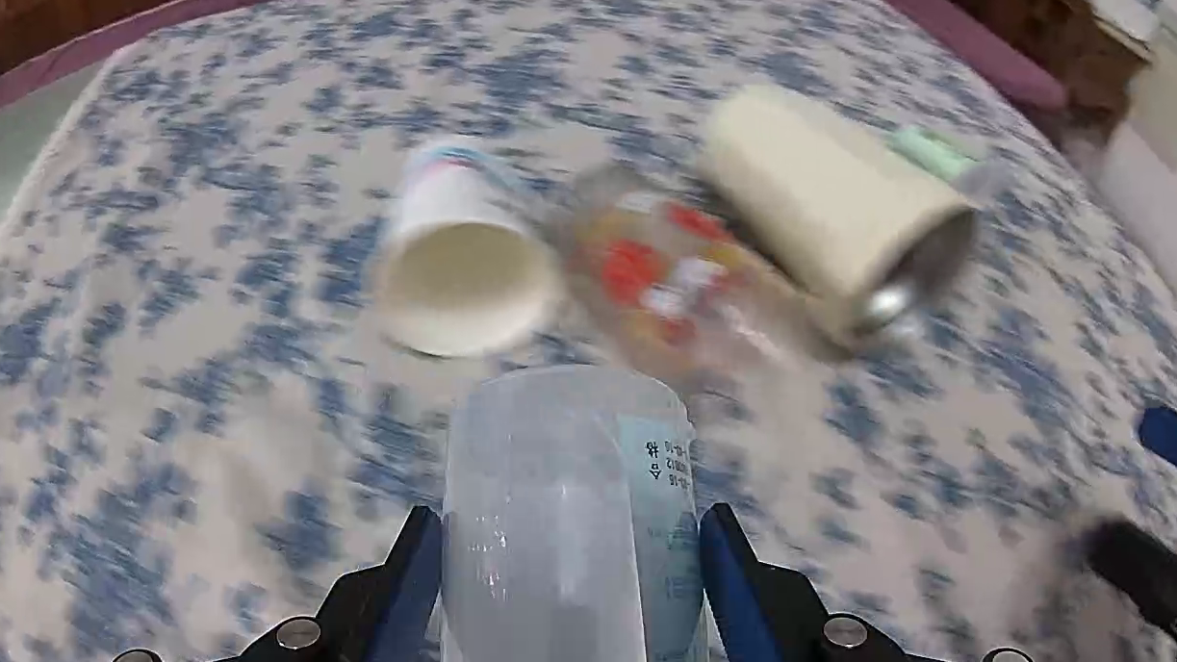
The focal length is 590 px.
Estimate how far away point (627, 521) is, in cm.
10.1
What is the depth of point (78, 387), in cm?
22.2
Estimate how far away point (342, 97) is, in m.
0.365
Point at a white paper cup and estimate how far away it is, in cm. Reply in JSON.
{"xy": [465, 273], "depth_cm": 22.2}
